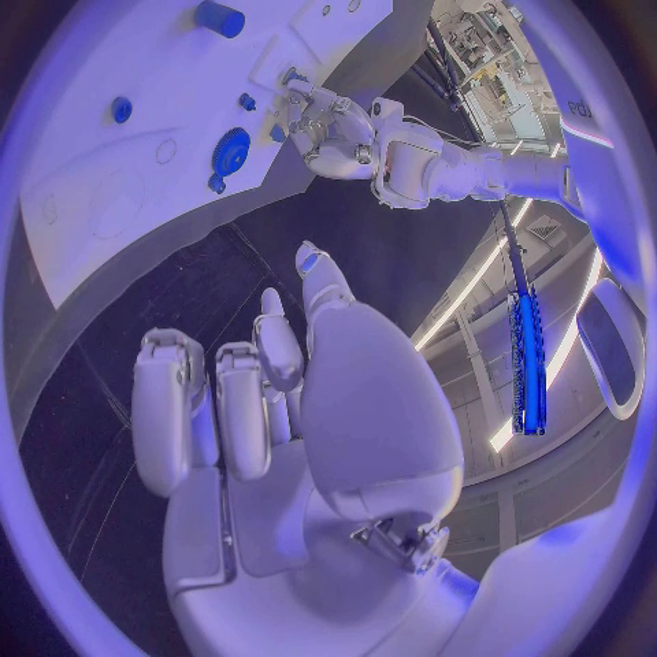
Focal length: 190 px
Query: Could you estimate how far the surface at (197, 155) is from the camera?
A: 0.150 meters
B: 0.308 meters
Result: A
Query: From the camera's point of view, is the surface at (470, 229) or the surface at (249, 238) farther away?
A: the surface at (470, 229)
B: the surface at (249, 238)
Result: A
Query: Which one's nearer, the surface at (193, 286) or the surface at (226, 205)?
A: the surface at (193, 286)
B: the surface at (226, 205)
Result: B
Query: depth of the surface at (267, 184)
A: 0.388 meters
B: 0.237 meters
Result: A
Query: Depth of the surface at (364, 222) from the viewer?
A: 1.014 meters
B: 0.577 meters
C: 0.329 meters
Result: A
